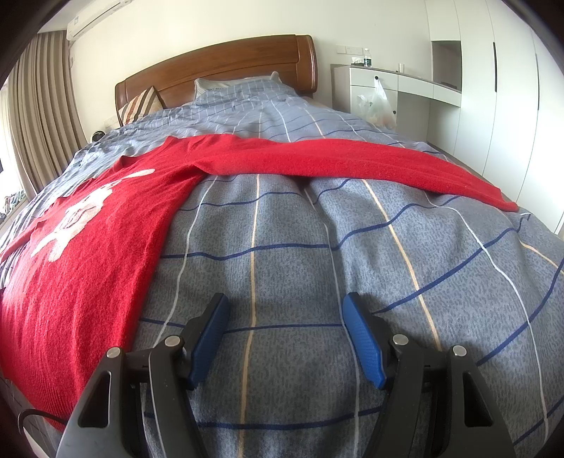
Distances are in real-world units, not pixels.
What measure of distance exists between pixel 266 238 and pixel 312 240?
28mm

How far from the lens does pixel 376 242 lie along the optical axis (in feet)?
0.390

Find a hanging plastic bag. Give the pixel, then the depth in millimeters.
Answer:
[377, 102], 1206 millimeters

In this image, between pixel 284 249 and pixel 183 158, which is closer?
pixel 284 249

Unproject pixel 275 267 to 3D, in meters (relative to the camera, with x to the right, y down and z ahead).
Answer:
(-0.005, 0.013, 0.113)

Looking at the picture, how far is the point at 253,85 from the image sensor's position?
1172 mm

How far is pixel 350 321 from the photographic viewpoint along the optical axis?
0.285 feet

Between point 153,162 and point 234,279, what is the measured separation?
11.55 inches

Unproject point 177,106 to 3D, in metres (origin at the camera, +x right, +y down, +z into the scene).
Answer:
(-0.881, -1.119, 1.372)

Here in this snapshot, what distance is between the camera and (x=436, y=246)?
0.321 feet

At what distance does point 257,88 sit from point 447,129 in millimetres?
1819

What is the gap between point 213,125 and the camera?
454 millimetres

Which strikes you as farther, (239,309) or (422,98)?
(422,98)

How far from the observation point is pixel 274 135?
0.318 metres

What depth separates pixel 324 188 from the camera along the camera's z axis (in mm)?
172

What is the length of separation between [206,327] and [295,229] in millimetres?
79

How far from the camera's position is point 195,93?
1.223 metres

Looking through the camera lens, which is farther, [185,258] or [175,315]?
[185,258]
